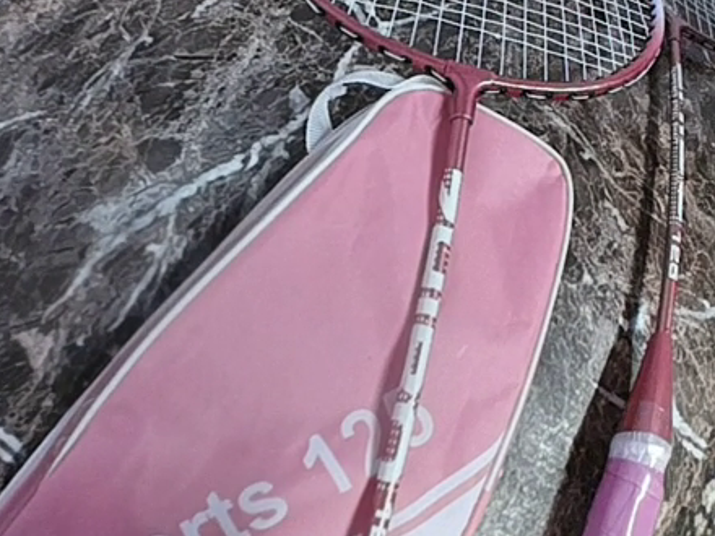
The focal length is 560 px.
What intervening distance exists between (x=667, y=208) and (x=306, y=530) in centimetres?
21.5

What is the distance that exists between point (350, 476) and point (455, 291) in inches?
2.70

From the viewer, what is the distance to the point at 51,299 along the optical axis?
0.173 meters

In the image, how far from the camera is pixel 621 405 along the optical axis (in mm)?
202

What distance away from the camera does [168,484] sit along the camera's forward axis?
0.141 m

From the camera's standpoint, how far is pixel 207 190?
0.650 ft

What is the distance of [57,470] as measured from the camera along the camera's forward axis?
0.435 ft

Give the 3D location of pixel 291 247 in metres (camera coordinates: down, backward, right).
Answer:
(-0.006, -0.171, -0.020)

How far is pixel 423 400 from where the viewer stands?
0.563 ft

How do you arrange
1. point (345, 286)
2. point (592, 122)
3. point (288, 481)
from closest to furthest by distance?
point (288, 481)
point (345, 286)
point (592, 122)

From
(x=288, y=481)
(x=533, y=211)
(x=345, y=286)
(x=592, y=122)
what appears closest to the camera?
(x=288, y=481)

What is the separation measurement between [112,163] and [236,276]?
77 millimetres

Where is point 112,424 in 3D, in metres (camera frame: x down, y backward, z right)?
(0.044, -0.141, -0.068)

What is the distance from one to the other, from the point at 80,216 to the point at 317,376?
0.105m

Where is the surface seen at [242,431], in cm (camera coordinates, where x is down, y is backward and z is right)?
(4.7, -15.2, -3.2)

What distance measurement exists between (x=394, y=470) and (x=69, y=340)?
11.5cm

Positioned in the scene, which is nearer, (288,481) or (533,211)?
(288,481)

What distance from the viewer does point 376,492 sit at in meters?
0.155

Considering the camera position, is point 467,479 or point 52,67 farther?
point 52,67

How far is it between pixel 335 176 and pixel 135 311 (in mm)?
81

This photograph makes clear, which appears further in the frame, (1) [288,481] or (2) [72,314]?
(2) [72,314]

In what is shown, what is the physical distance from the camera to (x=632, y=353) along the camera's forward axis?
21.1cm

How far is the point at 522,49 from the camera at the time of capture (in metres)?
0.255
